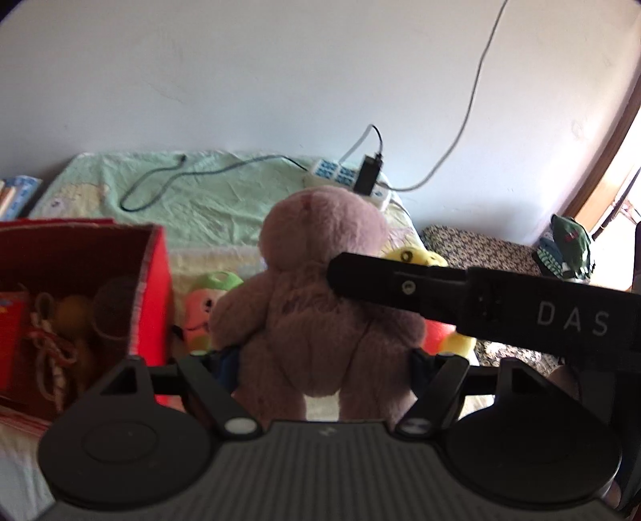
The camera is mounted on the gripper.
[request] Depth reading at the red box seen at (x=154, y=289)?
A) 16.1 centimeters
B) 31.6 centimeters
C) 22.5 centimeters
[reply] C) 22.5 centimeters
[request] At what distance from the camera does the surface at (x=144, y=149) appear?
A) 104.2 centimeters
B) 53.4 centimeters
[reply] B) 53.4 centimeters
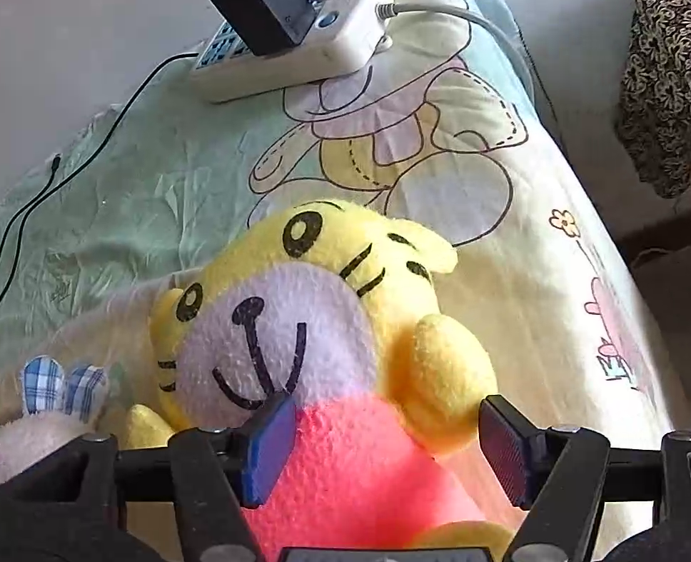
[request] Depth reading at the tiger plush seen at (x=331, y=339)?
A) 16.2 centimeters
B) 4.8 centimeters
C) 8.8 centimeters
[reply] A) 16.2 centimeters
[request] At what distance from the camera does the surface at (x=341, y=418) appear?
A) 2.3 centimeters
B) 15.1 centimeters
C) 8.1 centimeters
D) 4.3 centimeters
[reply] B) 15.1 centimeters
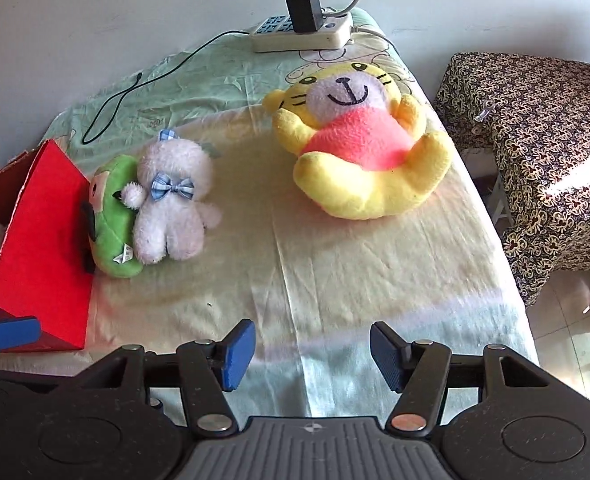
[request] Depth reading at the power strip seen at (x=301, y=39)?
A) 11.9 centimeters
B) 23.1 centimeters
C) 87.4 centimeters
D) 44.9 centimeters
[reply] D) 44.9 centimeters
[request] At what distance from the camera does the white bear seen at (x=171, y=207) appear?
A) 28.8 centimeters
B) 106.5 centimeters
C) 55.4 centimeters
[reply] A) 28.8 centimeters
